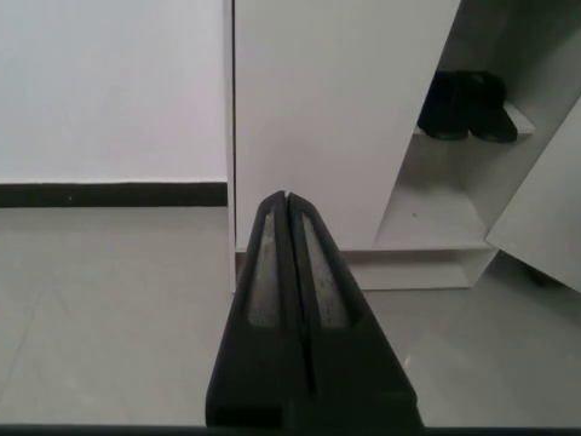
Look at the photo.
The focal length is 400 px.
Checking: how far is pixel [57, 200] from my camera right now?
Close to 39.9 inches.
Estimate, in the real 3D scene, the distance from pixel [527, 19] to pixel [0, 190].
About 49.6 inches apart.
How far from pixel [392, 46] is pixel [72, 285]?
About 32.5 inches, straight-line.
For pixel [0, 190] and pixel [352, 227], how much farther from the camera is the first?
It's 7.6 inches deeper.
Check which of pixel [527, 19] and pixel [392, 46] is farther from the camera.
It would be pixel [527, 19].
Estimate depth: pixel [368, 212].
The camera is 29.7 inches from pixel [368, 212].
what depth is pixel [72, 285] at
It's 34.7 inches away.
